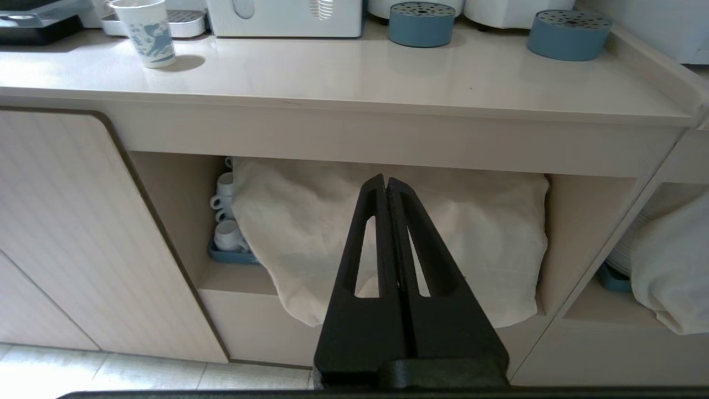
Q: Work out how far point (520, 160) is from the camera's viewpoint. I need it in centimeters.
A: 52.4 centimeters
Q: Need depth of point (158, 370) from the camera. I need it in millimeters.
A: 1081 millimeters
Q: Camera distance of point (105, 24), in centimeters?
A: 67.1 centimeters
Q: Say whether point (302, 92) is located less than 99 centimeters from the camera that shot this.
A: yes
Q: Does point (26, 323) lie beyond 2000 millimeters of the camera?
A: no
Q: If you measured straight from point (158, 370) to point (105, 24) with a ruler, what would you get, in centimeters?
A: 94.2 centimeters
